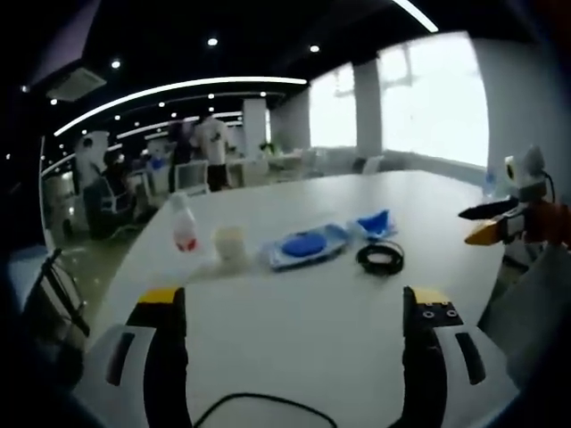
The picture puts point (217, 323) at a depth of 24.0 centimeters.
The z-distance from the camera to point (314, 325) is 24.0 centimeters.
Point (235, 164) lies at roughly 304.5 centimeters from the camera.
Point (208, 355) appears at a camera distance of 18.1 centimeters.
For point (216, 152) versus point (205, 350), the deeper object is point (216, 152).
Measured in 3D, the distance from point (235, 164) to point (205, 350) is 313.1 centimeters.
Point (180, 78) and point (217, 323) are 437.3 centimeters apart.
